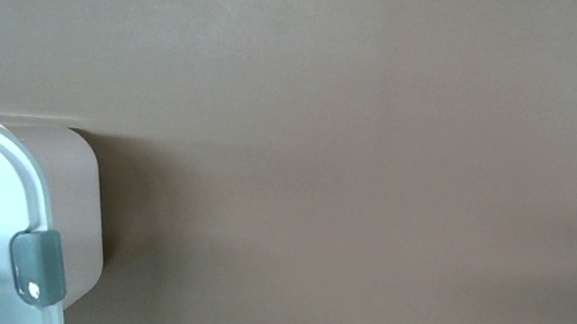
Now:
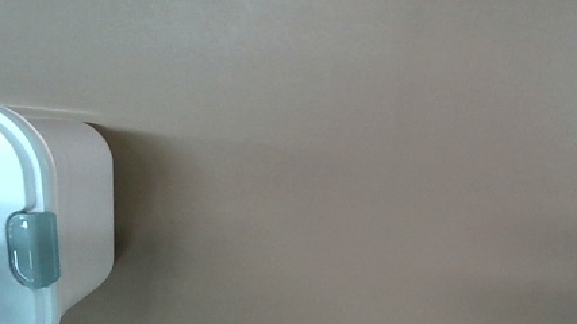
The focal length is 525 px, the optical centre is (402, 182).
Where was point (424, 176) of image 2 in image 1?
[411, 171]
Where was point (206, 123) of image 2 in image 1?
[190, 126]
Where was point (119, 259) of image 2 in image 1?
[109, 264]
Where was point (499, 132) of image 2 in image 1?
[484, 126]
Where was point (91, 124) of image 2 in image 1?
[74, 130]
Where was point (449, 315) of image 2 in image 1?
[441, 309]
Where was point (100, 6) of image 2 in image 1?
[80, 11]
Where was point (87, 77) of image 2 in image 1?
[69, 84]
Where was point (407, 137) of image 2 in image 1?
[392, 133]
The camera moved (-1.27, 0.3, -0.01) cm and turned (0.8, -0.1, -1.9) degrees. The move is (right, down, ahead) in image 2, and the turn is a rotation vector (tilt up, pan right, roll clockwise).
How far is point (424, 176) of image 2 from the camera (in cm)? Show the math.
Same point in image 1: (411, 171)
Lens distortion: small
Without the rotation = (411, 171) rotated by (-0.8, 0.1, 1.9) degrees = (412, 179)
Parallax in x = 412 - 424 = -12 px
Pixels from centre = 412 - 402 = 10 px
Depth = (focal length * move right - pixels from centre * move ahead) / parallax = (525 * (-1.27) - 10 * (-0.01)) / (-12) = (-666.75 - (-0.1)) / (-12) = -666.65 / (-12) = 55.6 cm
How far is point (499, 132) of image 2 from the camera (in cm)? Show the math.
Same point in image 1: (484, 126)
Lens distortion: small
Without the rotation = (484, 126) rotated by (-0.8, 0.1, 1.9) degrees = (487, 136)
Parallax in x = 487 - 499 = -12 px
Pixels from centre = 487 - 402 = 85 px
Depth = (focal length * move right - pixels from centre * move ahead) / parallax = (525 * (-1.27) - 85 * (-0.01)) / (-12) = (-666.75 - (-0.85)) / (-12) = -665.9 / (-12) = 55.5 cm
